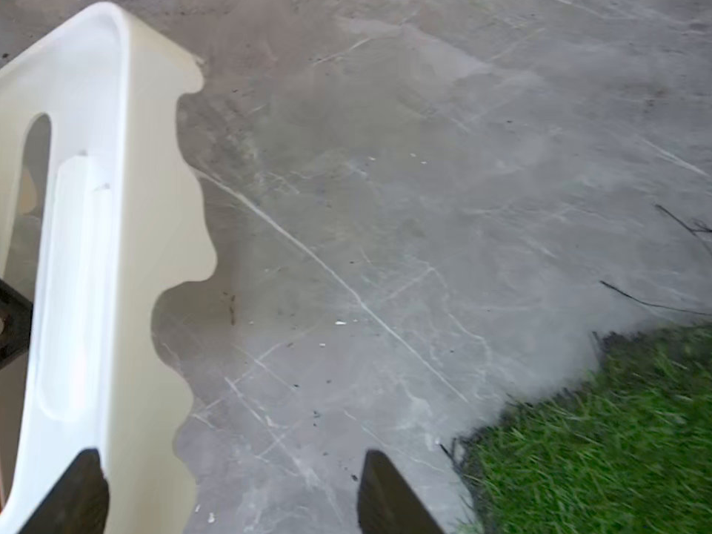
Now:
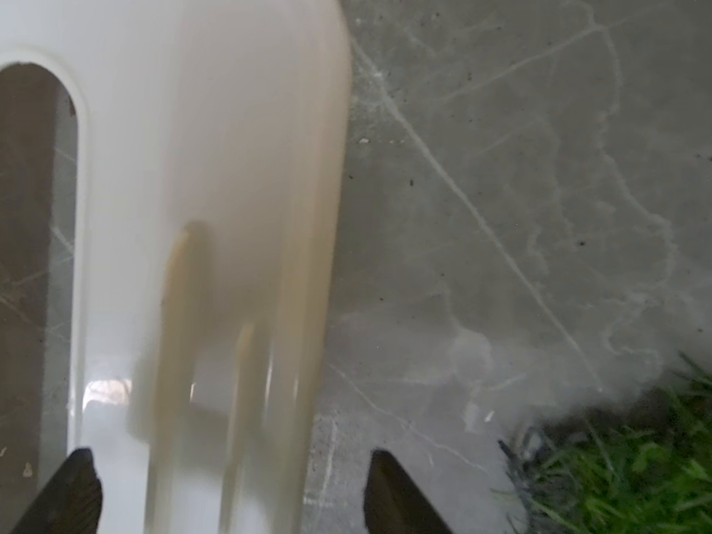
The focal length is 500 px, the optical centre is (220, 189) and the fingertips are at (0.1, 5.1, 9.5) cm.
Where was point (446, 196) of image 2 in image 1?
[392, 339]
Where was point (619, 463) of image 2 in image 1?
[491, 442]
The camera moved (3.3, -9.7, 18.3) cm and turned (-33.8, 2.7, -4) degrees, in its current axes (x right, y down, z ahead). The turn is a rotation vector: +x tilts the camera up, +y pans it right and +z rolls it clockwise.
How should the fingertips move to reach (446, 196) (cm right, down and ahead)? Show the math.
Match in image 1: (392, 339)
Lens distortion: small, but non-square pixels can throw off triangulation
Depth by eye ≈ 13.0 cm
Right of the camera = (x - centre x) · depth / focal length = (446 - 220) · 13.0 / 500 = 5.9 cm
Down from the camera = (y - centre y) · depth / focal length = (196 - 189) · 13.0 / 500 = 0.2 cm
From the fingertips = (right, down, depth) - fingertips = (5.9, 0.2, 13.0) - (0.1, 5.1, 9.5) = (5.8, -4.9, 3.5) cm
Is that point where the fingertips would close? no
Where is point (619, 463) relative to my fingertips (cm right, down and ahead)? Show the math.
Match in image 1: (491, 442)
Lens distortion: small
With the camera's turn undone = (491, 442) rotated by (33.8, -2.7, 4) degrees = (428, 141)
Shift in y = 141 - 463 = -322 px
Pixels from centre = 141 - 189 = -48 px
Depth = (focal length · move down - pixels from centre · move ahead) / shift = (500 · (-9.7) - (-48) · 18.3) / (-322) = (-4850 - (-878.4)) / (-322) = -3971.6 / (-322) = 12.3 cm
Right of the camera ≈ 9.8 cm
Down from the camera ≈ 6.3 cm
From the fingertips = (right, down, depth) - fingertips = (9.8, 6.3, 12.3) - (0.1, 5.1, 9.5) = (9.7, 1.2, 2.8) cm
Is that point where the fingertips would close? no
